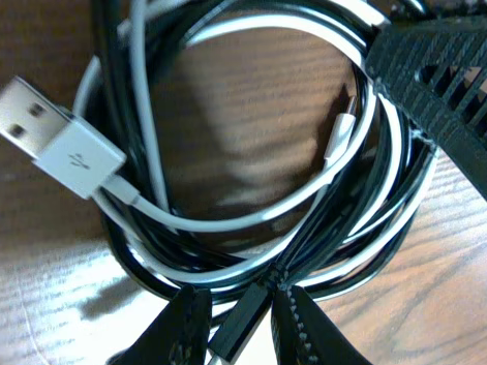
Estimate the white USB plug near (77,155)'s real width, not how big it looks in the image. Answer in a sentence. -> It measures about 0.5 inches.
depth of the white USB plug near (77,155)
Tell me briefly. -> About 2.9 inches.
